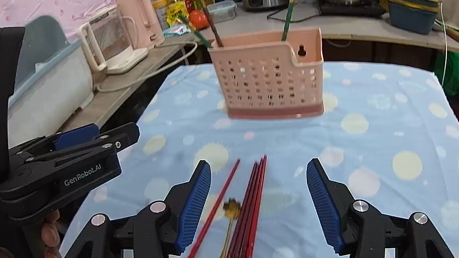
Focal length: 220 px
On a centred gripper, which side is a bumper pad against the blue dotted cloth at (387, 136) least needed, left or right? left
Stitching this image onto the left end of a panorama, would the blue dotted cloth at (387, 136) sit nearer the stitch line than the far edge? yes
